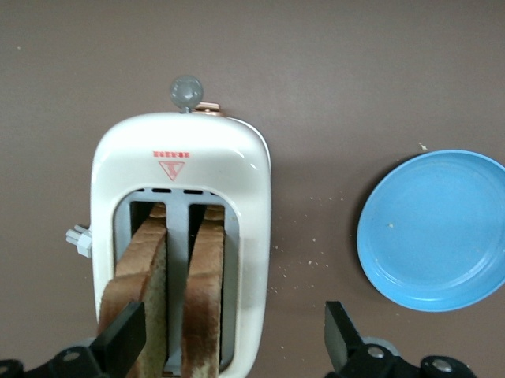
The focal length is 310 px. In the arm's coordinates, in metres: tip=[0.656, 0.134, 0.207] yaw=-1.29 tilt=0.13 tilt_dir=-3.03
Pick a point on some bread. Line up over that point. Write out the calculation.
Bread: at (202, 295)
Where the gripper would land: (241, 265)
Gap right in the image ≈ -0.017 m
Gap up in the image ≈ 0.010 m (as if seen from straight overhead; perspective puts the point's pixel below the landing spot)
Image right, in the arm's axes = (cos(yaw), sin(yaw)) = (cos(-1.29), sin(-1.29)) = (0.277, -0.961)
Image up, in the arm's axes = (-sin(yaw), cos(yaw)) = (0.961, 0.277)
Move = gap right × image right + gap up × image up = -0.017 × (0.277, -0.961) + 0.010 × (0.961, 0.277) = (0.005, 0.019) m
New position = tip + move = (0.656, 0.134) + (0.005, 0.019) = (0.661, 0.153) m
Length of the move = √(0.005² + 0.019²) = 0.01965 m
Lined up before the move (within 0.02 m)? 0.01965 < 0.02, so yes
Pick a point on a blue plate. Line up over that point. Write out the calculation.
Blue plate: at (432, 224)
Where the gripper would land: (241, 265)
Gap right in the image ≈ 0.220 m
Gap up in the image ≈ -0.025 m (as if seen from straight overhead; perspective puts the point's pixel above the landing spot)
Image right, in the arm's axes = (cos(yaw), sin(yaw)) = (cos(-1.29), sin(-1.29)) = (0.277, -0.961)
Image up, in the arm's axes = (-sin(yaw), cos(yaw)) = (0.961, 0.277)
Move = gap right × image right + gap up × image up = 0.220 × (0.277, -0.961) + (-0.025) × (0.961, 0.277) = (0.037, -0.218) m
New position = tip + move = (0.656, 0.134) + (0.037, -0.218) = (0.693, -0.084) m
Length of the move = √(0.037² + (-0.218)²) = 0.221 m
Lined up before the move (within 0.02 m)? 0.221 ≥ 0.02, so no
